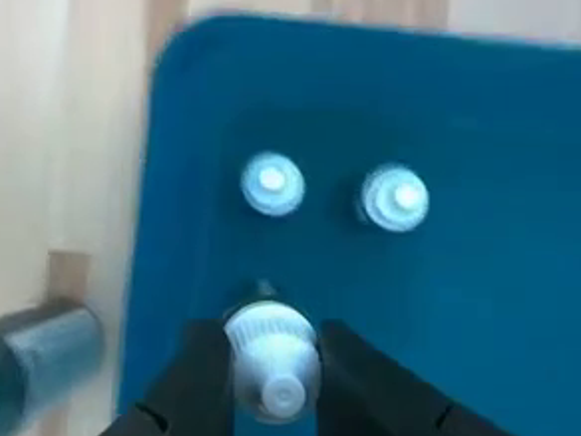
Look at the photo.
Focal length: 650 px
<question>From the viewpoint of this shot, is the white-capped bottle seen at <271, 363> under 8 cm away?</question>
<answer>no</answer>
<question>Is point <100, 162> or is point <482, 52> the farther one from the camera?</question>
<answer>point <100, 162></answer>
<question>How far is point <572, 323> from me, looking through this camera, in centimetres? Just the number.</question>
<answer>22.8</answer>
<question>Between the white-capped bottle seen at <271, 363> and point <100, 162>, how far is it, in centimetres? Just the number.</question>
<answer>15.3</answer>
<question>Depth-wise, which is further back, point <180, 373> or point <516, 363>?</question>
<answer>point <516, 363></answer>
